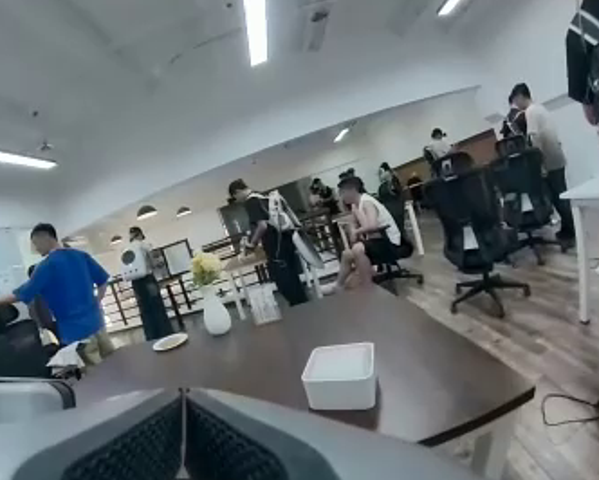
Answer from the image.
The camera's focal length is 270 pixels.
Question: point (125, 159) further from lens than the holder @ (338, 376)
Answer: yes

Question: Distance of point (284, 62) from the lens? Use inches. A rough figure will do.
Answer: roughly 149 in

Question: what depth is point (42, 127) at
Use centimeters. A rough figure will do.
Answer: roughly 250 cm

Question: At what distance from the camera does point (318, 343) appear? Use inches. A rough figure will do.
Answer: roughly 30 in

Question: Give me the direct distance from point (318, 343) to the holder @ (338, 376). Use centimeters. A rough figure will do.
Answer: roughly 26 cm

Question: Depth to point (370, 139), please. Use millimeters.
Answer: roughly 5338 mm

